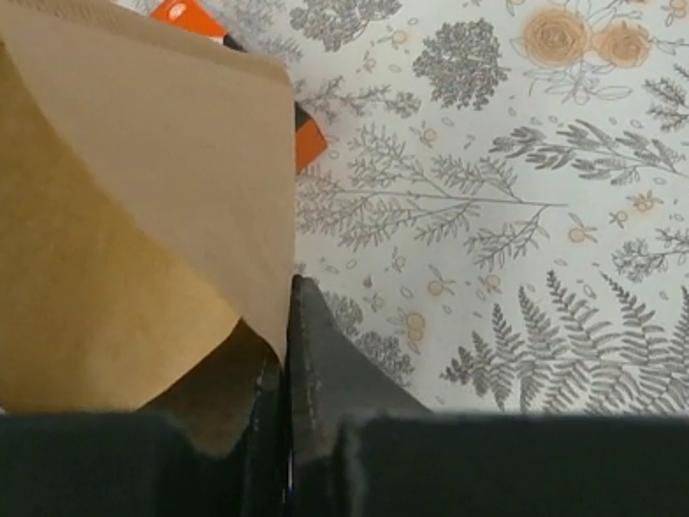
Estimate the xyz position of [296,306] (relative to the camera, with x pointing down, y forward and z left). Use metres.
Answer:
(0.009, 0.124, 0.009)

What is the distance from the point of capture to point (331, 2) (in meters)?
0.47

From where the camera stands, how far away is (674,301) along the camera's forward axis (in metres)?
0.41

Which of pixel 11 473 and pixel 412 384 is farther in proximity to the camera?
pixel 412 384

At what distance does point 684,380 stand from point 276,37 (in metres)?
0.33

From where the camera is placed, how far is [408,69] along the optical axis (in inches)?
17.71

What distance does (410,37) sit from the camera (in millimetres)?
453

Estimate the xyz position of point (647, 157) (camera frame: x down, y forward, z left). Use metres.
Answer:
(-0.061, 0.418, -0.179)

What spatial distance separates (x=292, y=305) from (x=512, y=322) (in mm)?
312

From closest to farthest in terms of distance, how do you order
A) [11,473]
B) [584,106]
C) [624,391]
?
[11,473] → [624,391] → [584,106]

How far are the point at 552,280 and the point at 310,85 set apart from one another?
0.20 metres

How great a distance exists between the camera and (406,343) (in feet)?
1.39

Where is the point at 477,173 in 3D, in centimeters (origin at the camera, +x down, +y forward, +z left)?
(-5.4, 43.3, -8.2)

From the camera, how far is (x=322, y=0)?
46.7 cm

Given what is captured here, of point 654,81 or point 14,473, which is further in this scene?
point 654,81

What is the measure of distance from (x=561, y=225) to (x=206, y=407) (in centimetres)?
37.1

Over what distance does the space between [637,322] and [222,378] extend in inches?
14.36

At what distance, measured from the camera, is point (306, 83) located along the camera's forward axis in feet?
1.51

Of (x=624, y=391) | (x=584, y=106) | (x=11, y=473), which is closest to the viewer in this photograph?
(x=11, y=473)

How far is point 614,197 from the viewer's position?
16.45 inches

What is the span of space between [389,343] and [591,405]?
117 millimetres

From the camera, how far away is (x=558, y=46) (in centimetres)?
43.6

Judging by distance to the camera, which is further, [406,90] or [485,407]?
[406,90]
